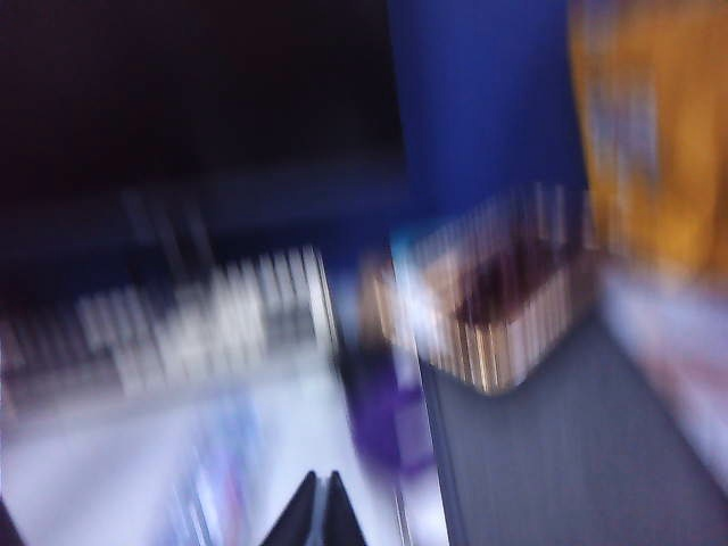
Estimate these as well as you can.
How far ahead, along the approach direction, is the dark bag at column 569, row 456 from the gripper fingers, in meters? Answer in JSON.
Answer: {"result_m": 0.169}
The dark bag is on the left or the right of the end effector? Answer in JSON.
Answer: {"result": "right"}
